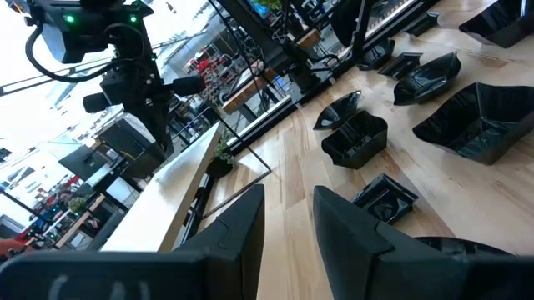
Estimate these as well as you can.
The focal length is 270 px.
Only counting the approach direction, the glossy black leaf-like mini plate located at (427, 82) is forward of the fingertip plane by 0.33 meters.
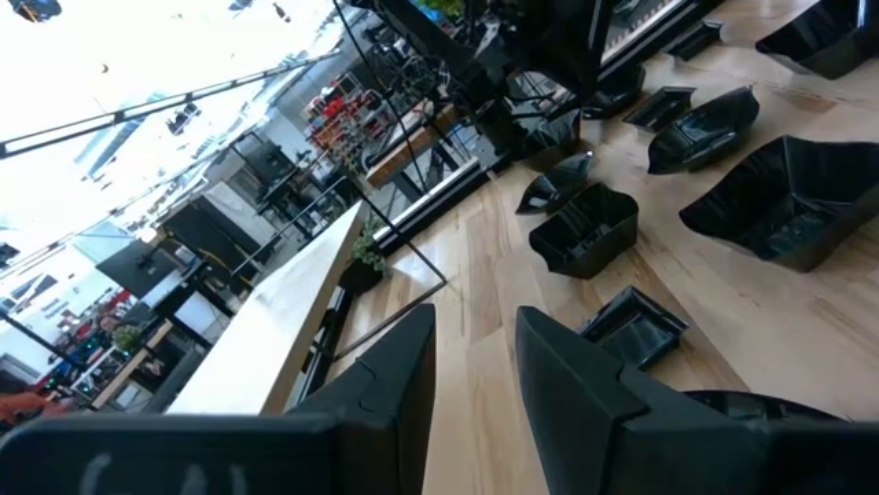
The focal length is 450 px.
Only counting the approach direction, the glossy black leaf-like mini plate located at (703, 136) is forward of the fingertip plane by 0.33 meters.
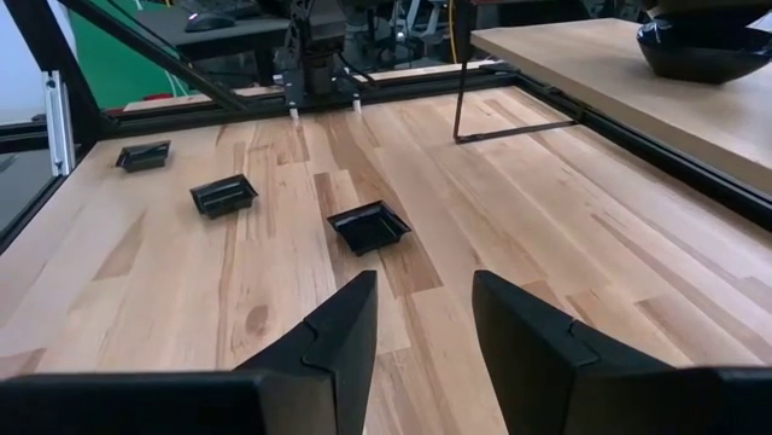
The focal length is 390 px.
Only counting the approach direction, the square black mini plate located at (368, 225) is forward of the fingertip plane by 0.26 meters.
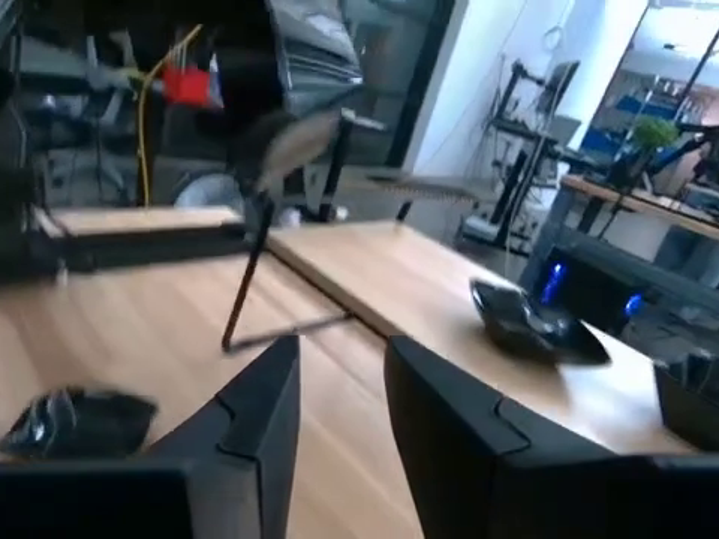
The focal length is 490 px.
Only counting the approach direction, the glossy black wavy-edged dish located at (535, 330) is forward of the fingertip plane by 0.20 meters.
